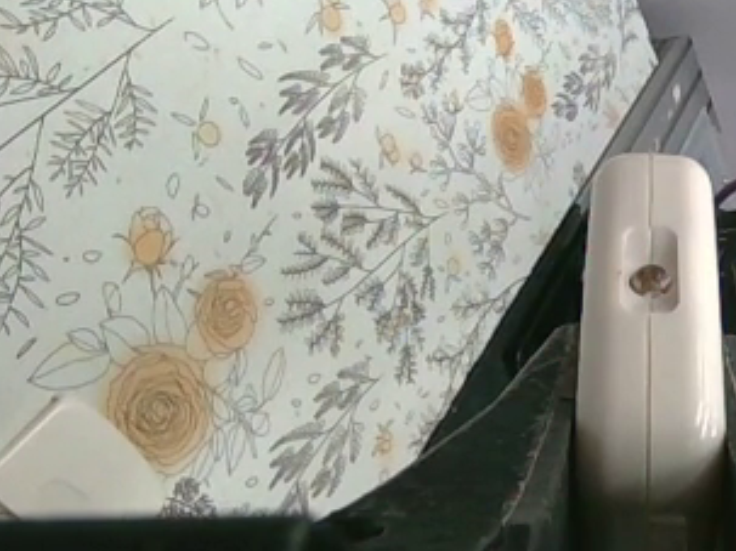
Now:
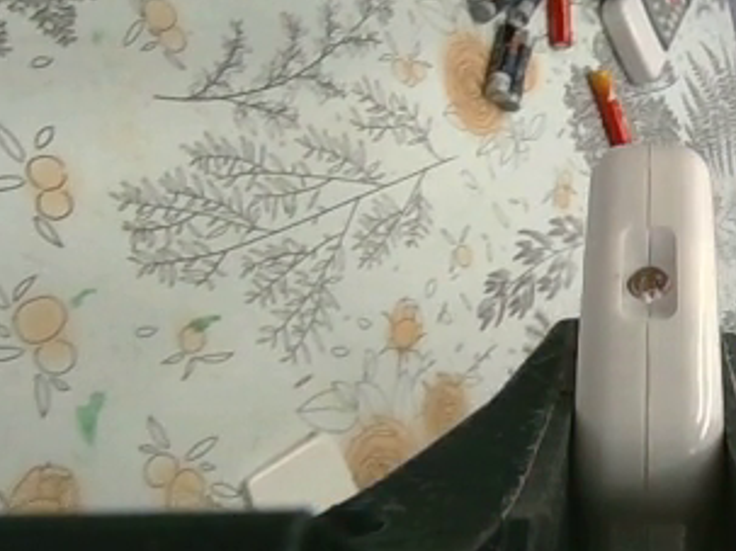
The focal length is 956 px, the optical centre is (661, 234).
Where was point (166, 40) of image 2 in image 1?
out of view
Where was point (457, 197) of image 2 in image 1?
[185, 68]
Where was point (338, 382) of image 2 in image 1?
[75, 331]
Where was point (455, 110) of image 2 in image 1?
out of view
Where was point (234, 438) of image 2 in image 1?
out of view
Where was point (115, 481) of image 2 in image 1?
out of view
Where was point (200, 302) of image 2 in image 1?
out of view
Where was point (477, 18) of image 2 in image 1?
out of view
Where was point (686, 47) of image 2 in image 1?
out of view
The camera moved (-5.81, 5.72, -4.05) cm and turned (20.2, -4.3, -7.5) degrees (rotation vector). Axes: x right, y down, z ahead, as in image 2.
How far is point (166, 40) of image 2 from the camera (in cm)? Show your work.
Match in image 1: out of view, so can't triangulate
Depth ≈ 27.2 cm
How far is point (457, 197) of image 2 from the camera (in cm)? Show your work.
Match in image 1: (185, 68)
Lens distortion: small
With the camera's turn undone = (185, 68) rotated by (-20.2, 4.3, 7.5) degrees = (278, 353)
Shift in x = 278 − 457 = -179 px
Pixels from centre = 278 − 661 = -383 px
Depth = (focal length × move right − pixels from centre × move ahead) / shift = (956 × (-5.81) − (-383) × (-4.05)) / (-179) = (-5554.36 − 1551.15) / (-179) = -7105.51 / (-179) = 39.7 cm
